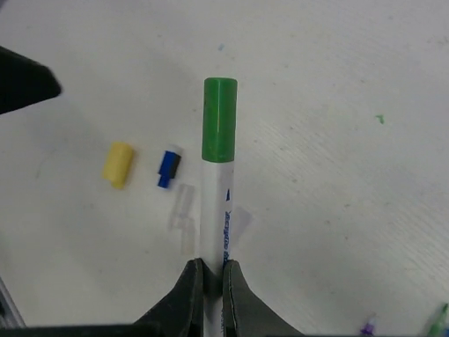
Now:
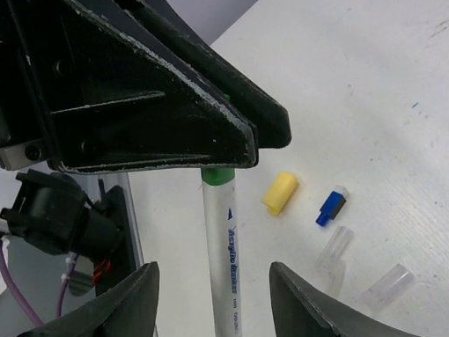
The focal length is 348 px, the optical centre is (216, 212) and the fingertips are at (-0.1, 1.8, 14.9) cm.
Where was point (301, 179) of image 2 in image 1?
[135, 146]
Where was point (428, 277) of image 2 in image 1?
[262, 212]
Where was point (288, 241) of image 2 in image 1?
[138, 211]
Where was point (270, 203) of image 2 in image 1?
[111, 177]
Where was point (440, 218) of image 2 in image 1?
[261, 154]
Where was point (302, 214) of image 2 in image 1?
[145, 181]
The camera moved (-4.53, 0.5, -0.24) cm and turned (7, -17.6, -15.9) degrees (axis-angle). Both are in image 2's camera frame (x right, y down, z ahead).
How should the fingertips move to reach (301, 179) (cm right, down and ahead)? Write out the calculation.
In image 1: (135, 146)
Lens distortion: small
With the camera's turn undone = (135, 146) rotated by (-7, 17.6, 15.9) degrees = (257, 185)
Shift in x = 257 - 301 = -44 px
Pixels from centre = 257 - 216 = 41 px
Depth = (focal length · move right - pixels from centre · move ahead) / shift = (348 · (-4.53) - 41 · (-0.24)) / (-44) = (-1576.44 - (-9.84)) / (-44) = -1566.6 / (-44) = 35.6 cm
Right of the camera = (x - centre x) · depth / focal length = (301 - 216) · 35.6 / 348 = 8.7 cm
Down from the camera = (y - centre y) · depth / focal length = (179 - 212) · 35.6 / 348 = -3.4 cm
Offset = (right, down, depth) - fingertips = (8.7, -3.4, 35.6) - (-0.1, 1.8, 14.9) = (8.8, -5.2, 20.7) cm
Between the fingers? no
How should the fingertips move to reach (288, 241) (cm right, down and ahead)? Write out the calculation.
In image 1: (138, 211)
Lens distortion: small
With the camera's turn undone = (138, 211) rotated by (-7, 17.6, 15.9) degrees = (242, 247)
Shift in x = 242 - 288 = -46 px
Pixels from centre = 242 - 216 = 26 px
Depth = (focal length · move right - pixels from centre · move ahead) / shift = (348 · (-4.53) - 26 · (-0.24)) / (-46) = (-1576.44 - (-6.24)) / (-46) = -1570.2 / (-46) = 34.1 cm
Right of the camera = (x - centre x) · depth / focal length = (288 - 216) · 34.1 / 348 = 7.1 cm
Down from the camera = (y - centre y) · depth / focal length = (241 - 212) · 34.1 / 348 = 2.8 cm
Offset = (right, down, depth) - fingertips = (7.1, 2.8, 34.1) - (-0.1, 1.8, 14.9) = (7.2, 1.0, 19.2) cm
Between the fingers? no
